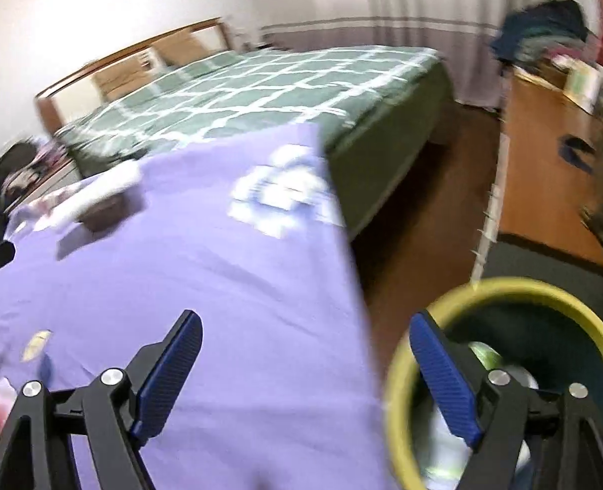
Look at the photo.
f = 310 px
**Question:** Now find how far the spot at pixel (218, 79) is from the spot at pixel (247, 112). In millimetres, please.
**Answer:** 982 millimetres

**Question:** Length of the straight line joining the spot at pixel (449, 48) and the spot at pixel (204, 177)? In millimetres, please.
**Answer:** 2624 millimetres

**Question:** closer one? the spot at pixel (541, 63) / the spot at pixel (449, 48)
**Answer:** The spot at pixel (541, 63)

